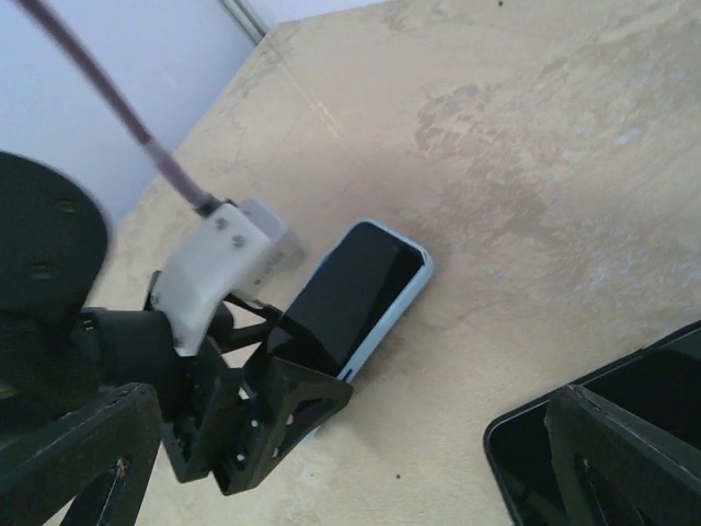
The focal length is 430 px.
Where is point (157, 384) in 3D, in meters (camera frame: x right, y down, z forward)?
(-0.088, 0.056, 0.194)

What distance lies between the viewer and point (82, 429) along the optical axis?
0.07m

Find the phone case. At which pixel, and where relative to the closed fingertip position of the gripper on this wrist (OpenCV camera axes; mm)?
(408,287), offset (36, -16, 177)

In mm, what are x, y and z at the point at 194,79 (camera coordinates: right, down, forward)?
(-264, -306, 720)

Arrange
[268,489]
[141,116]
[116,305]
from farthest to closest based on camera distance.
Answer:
[141,116] → [116,305] → [268,489]

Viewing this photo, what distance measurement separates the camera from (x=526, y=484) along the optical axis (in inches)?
7.66

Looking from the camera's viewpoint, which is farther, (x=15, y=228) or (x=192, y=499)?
(x=192, y=499)

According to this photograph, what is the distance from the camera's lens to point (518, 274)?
261 mm

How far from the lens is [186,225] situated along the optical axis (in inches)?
21.04

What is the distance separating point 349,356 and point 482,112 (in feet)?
0.74

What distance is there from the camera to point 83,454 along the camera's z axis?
0.231 ft

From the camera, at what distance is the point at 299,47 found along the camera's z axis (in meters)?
0.62

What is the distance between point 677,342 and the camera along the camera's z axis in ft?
0.62

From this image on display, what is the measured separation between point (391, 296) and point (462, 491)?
115 mm

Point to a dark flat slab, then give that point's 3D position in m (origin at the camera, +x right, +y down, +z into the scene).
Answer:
(526, 454), at (0.083, 0.091, 0.201)

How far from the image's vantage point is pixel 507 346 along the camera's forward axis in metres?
0.24

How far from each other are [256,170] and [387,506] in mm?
387

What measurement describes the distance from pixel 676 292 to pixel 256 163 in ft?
1.41

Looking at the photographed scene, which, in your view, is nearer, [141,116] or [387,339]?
[387,339]
